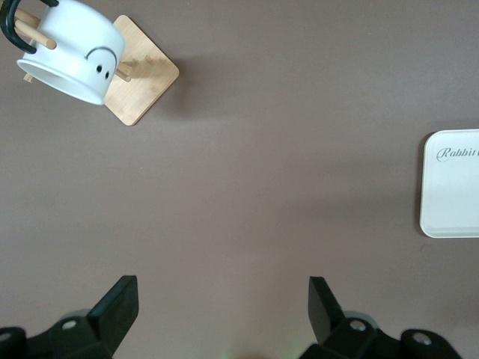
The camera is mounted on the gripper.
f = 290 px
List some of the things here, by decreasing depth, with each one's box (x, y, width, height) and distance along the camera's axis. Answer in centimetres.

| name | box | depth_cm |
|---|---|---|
| white plastic tray | [421, 129, 58, 109] | 58.8 |
| wooden mug rack | [15, 9, 164, 117] | 58.1 |
| white mug | [17, 0, 108, 105] | 31.7 |

